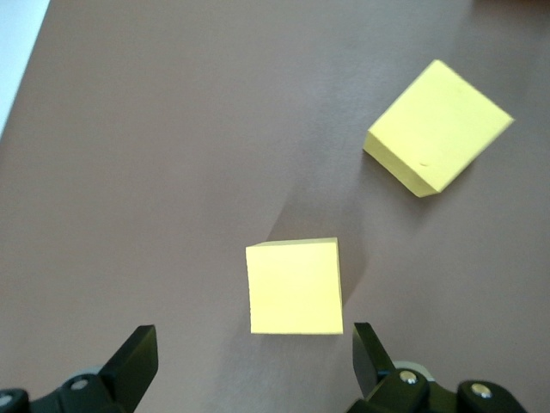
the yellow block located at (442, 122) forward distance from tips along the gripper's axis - 57 millimetres
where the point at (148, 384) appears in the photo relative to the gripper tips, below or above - below
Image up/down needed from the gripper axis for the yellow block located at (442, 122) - up
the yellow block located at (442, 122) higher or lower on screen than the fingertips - higher
